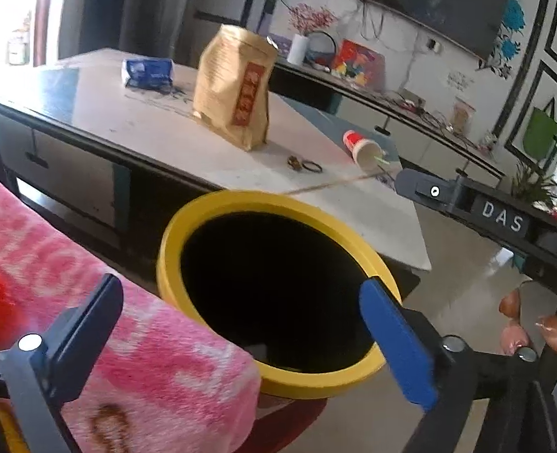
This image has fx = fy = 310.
Q: If you measured straight from the point at (x=486, y=339) to the yellow-rimmed bin @ (x=195, y=213) with a ruler, what would you get?
A: 146.0 centimetres.
Q: Estimate depth: the pink blanket @ (x=71, y=283).
A: 16.7 centimetres.
Q: How much distance lies between the point at (x=274, y=251) and the pink blanket @ (x=71, y=283), point to point?
A: 29.6 centimetres.
Q: Say the depth of the yellow-rimmed bin @ (x=195, y=213).
A: 33.1 centimetres.
Q: Camera distance of the point at (x=274, y=251)?
A: 43.3 centimetres.
Q: From the point at (x=210, y=9), how far is the point at (x=419, y=381)?
A: 242.9 centimetres.
Q: Compute the depth of the point at (x=47, y=216) in camera coordinates.
A: 77.3 centimetres.
